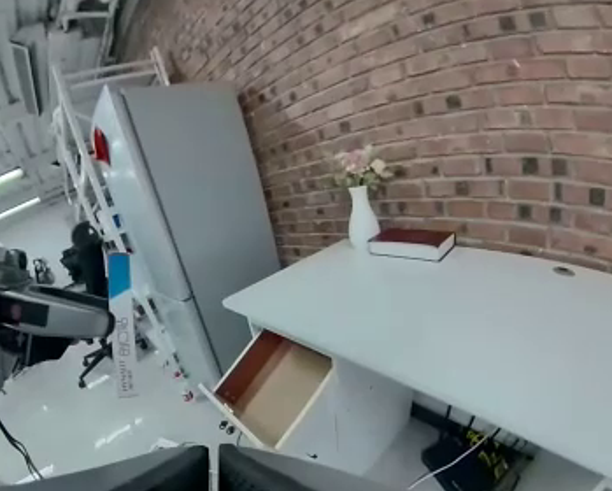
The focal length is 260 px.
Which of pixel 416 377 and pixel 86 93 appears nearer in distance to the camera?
pixel 416 377

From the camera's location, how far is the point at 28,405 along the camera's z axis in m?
1.207

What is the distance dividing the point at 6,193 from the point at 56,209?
3.514 ft

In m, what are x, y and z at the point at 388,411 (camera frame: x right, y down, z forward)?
(0.351, 0.596, 0.920)

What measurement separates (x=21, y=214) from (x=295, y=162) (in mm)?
5407

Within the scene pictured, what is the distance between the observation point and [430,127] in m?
0.903

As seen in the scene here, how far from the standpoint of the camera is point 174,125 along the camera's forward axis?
3.357 feet

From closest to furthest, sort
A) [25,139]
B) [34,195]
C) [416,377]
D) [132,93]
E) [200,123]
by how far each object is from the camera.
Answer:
[416,377] → [132,93] → [200,123] → [25,139] → [34,195]

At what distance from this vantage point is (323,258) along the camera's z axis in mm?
1031

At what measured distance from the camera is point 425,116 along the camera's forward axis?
2.957 ft

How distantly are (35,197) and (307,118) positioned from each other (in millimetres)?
5423

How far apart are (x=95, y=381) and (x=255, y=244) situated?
1.934 meters

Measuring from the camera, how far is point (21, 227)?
3.159 meters

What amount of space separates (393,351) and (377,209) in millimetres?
736

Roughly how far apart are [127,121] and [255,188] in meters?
0.676

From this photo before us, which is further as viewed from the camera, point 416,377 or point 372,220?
point 372,220

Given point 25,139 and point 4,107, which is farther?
point 25,139

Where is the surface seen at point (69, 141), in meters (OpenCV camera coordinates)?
(-1.872, -1.031, 1.652)

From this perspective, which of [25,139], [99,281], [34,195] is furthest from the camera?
[34,195]

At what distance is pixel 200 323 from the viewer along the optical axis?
44.47 inches

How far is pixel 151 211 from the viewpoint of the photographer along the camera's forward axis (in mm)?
956

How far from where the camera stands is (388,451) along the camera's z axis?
99.4cm

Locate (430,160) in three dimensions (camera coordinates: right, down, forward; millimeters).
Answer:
(427, -291, 937)
